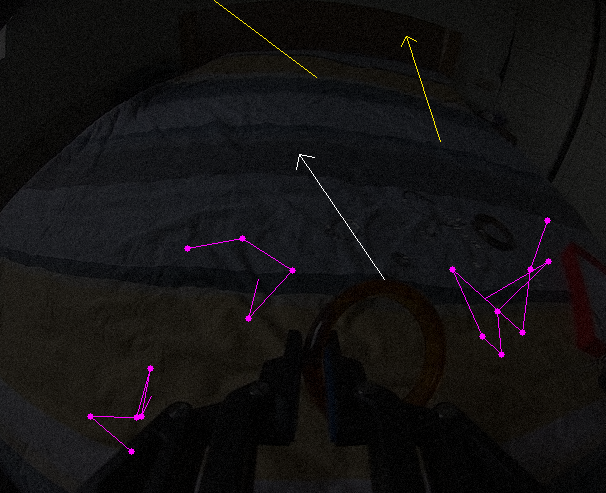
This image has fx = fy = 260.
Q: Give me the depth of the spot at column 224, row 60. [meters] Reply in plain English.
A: Its depth is about 1.120 m.
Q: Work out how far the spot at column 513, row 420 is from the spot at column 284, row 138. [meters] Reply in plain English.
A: approx 0.565 m
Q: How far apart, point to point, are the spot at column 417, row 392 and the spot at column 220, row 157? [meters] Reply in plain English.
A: It comes to 0.445 m.
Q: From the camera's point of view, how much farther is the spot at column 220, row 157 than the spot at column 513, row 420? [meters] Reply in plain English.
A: Depth difference is 0.281 m.
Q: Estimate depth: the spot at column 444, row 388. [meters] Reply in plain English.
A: Approximately 0.177 m.
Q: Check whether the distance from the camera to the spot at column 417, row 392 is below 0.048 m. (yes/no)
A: no
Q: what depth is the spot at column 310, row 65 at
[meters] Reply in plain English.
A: About 1.090 m from the camera.
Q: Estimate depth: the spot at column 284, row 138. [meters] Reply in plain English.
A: Somewhere near 0.492 m.
